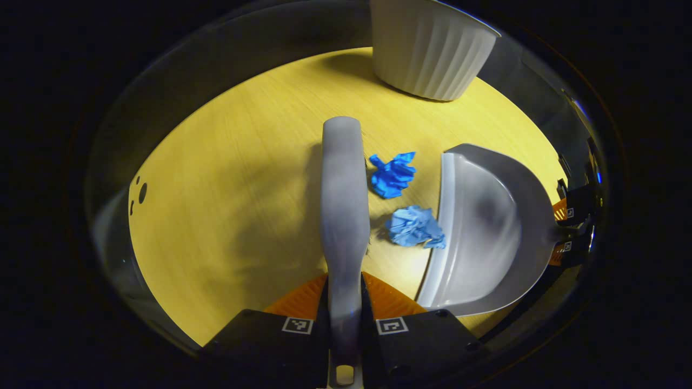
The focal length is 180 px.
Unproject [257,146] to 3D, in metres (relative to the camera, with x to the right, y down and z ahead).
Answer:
(-0.128, -0.084, 0.217)

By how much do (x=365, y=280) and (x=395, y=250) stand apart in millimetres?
69

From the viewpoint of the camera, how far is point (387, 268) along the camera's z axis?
0.169 m

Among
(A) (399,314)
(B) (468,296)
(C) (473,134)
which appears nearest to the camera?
(A) (399,314)

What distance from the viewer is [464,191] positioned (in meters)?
0.186

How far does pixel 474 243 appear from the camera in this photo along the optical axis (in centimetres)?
16.5

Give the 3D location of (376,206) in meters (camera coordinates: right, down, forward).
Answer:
(0.035, 0.011, 0.189)

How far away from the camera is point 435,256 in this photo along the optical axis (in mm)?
165

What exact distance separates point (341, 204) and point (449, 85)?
0.909ft

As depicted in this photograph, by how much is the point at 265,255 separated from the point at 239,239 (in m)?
0.043

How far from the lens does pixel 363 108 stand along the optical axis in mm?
230

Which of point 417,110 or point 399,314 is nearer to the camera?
point 399,314

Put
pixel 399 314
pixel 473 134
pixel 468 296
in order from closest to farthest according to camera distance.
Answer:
1. pixel 399 314
2. pixel 468 296
3. pixel 473 134

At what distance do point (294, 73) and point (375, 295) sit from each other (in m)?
0.435

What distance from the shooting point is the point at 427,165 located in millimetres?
200

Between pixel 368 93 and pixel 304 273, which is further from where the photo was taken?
pixel 368 93

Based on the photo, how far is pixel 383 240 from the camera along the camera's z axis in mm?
178

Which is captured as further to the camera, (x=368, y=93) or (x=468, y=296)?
(x=368, y=93)

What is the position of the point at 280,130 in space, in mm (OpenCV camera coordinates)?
(-94, -111, 223)

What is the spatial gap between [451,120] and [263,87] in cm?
36.7

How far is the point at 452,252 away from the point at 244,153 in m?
0.313

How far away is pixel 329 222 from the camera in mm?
112

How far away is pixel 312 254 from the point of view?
0.568ft
